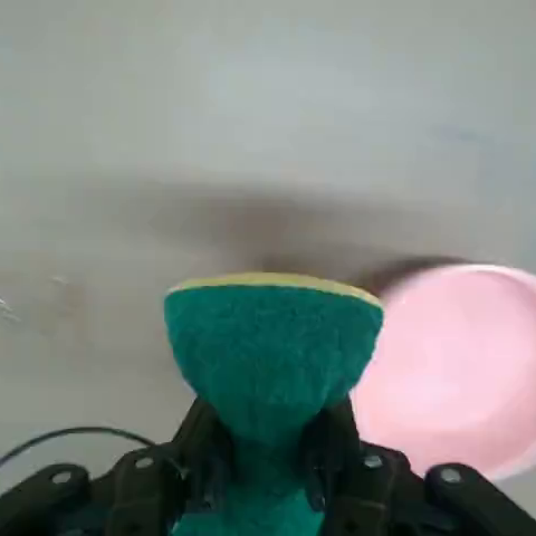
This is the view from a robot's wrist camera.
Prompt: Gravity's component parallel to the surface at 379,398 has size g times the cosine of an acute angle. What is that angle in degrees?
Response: approx. 63 deg

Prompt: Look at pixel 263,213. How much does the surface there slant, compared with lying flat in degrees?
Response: approx. 0 deg

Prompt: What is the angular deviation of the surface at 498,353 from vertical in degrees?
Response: approx. 84 deg

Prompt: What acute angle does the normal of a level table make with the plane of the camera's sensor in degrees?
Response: approx. 75 deg

